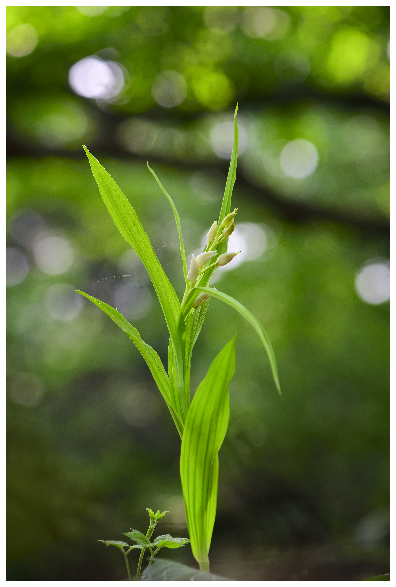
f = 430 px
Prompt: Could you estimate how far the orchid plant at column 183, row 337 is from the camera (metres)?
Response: Roughly 0.206 metres.

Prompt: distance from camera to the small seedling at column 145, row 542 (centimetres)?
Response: Maybe 21.4 centimetres.

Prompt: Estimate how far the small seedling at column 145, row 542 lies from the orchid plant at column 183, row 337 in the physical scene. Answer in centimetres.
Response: The distance is about 10.5 centimetres.

